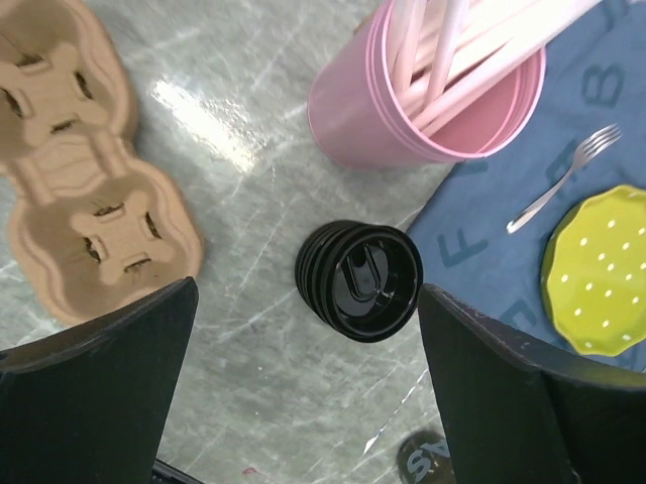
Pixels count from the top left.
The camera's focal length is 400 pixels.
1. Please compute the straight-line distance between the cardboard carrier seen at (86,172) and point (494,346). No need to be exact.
25 cm or so.
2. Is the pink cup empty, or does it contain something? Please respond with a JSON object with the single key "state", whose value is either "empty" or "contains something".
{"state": "contains something"}
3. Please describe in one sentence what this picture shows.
A gripper is positioned above a grey surface holding a stack of black lids, a brown cardboard cup carrier, a pink cup of pale sticks or straws, and a blue lettered cloth with a fork and a yellow-green dotted item on it.
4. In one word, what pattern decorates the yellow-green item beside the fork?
Dots
